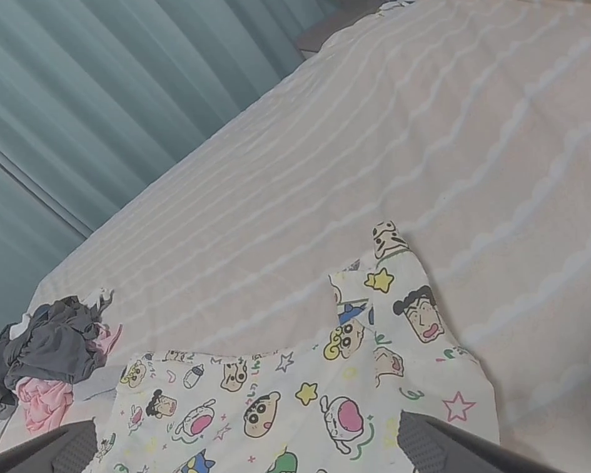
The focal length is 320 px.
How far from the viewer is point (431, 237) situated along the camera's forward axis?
1.197 ft

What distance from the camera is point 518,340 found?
0.245 m

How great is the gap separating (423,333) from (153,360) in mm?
390

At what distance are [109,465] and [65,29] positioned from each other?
4.934ft

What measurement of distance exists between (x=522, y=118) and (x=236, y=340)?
442 millimetres

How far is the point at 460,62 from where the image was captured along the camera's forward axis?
1.397 ft

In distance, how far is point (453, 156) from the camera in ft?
1.303

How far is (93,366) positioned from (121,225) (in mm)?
649

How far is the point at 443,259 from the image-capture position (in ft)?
1.112

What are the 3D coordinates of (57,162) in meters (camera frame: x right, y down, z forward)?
(-1.110, -0.374, 1.268)

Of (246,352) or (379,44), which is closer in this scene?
(246,352)

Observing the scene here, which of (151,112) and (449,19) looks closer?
(449,19)

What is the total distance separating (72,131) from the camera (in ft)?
3.999

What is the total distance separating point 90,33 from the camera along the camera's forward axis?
1.033 meters

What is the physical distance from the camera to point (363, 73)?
0.626 m

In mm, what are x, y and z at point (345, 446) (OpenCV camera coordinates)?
(48, 174, 242)

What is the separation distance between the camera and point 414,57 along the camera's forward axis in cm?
51.0

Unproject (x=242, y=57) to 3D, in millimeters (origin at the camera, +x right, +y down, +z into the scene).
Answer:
(-204, -777, 1299)

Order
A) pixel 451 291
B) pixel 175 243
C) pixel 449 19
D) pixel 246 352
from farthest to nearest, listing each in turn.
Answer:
pixel 175 243 → pixel 449 19 → pixel 246 352 → pixel 451 291

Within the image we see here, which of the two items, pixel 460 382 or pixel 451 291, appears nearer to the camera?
pixel 460 382

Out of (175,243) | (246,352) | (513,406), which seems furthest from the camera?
(175,243)

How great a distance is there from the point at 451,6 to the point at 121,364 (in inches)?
37.03

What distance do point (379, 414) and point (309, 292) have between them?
0.202 m
